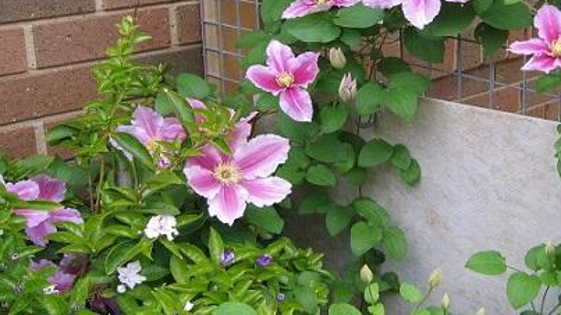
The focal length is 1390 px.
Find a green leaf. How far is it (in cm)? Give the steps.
Pixel: (507, 16)
Edge pixels: (479, 13), (532, 17)
Size in pixels = sqrt((532 - 479)**2 + (17 - 13)**2) = 53 px
Real size ~ 6.5 cm
Depth = focal length * real size / size in pixels = 1390 * 6.5 / 53 = 170.5 cm
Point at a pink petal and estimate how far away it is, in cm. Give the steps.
Pixel: (261, 155)
Edge pixels: (237, 166), (288, 144)
Size in pixels = sqrt((288 - 237)**2 + (166 - 144)**2) = 56 px
Real size ~ 7.1 cm
Depth = focal length * real size / size in pixels = 1390 * 7.1 / 56 = 176.2 cm
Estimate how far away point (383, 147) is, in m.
1.83
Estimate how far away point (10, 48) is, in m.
1.93
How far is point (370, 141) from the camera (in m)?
1.84
